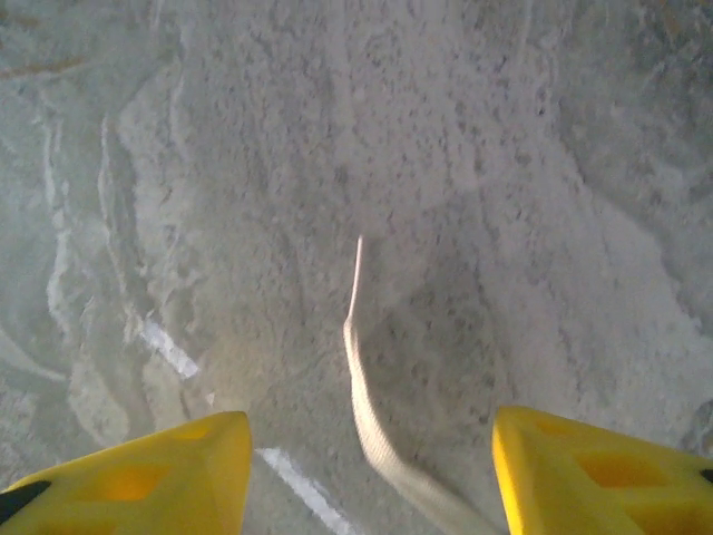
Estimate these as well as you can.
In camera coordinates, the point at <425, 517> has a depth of 11 centimetres.
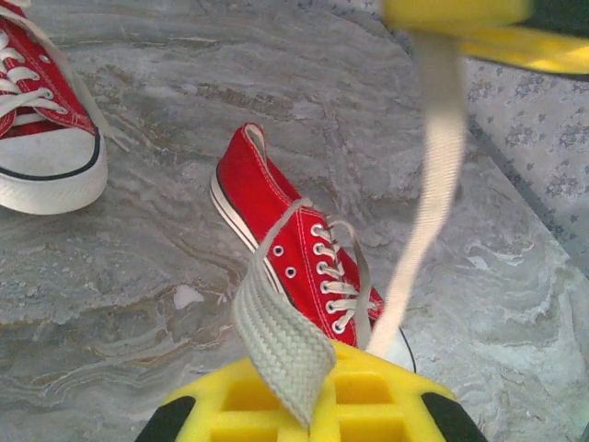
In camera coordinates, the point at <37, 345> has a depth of 22 centimetres.
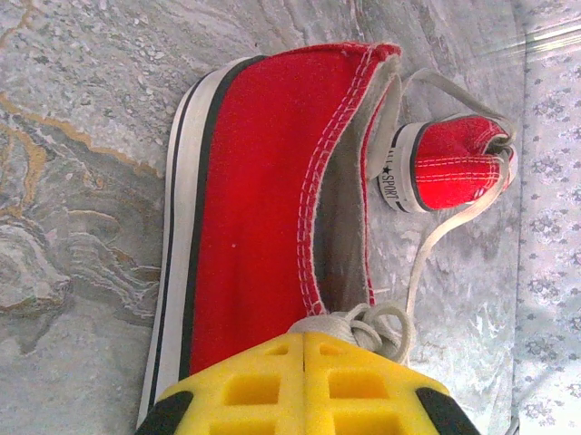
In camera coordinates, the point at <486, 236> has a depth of 47 centimetres.
